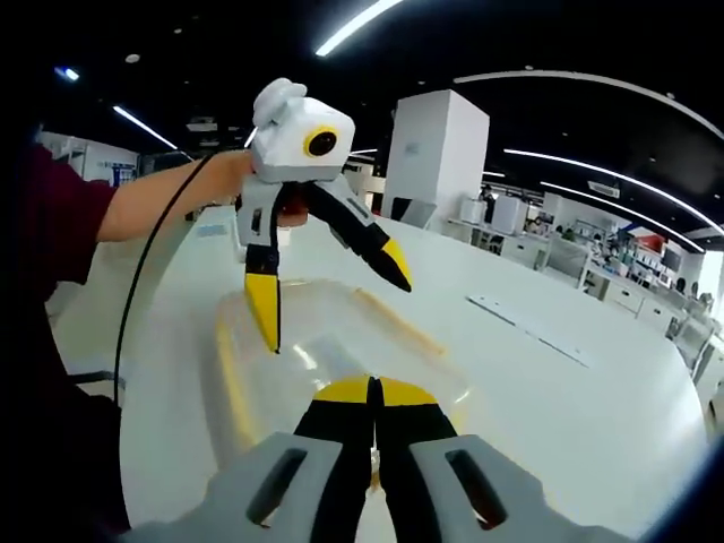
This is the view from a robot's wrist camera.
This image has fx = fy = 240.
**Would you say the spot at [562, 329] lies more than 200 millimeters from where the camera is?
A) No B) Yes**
B) Yes

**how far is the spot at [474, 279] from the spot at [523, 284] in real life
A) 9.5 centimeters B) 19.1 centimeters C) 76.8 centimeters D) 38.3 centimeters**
B) 19.1 centimeters

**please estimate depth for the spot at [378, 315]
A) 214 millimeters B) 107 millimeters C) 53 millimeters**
A) 214 millimeters

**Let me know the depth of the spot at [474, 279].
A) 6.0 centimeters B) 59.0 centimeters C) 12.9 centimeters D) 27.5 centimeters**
B) 59.0 centimeters

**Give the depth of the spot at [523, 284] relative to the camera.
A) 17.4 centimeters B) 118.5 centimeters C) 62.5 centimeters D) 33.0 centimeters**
C) 62.5 centimeters

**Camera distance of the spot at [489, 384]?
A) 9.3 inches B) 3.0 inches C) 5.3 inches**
A) 9.3 inches

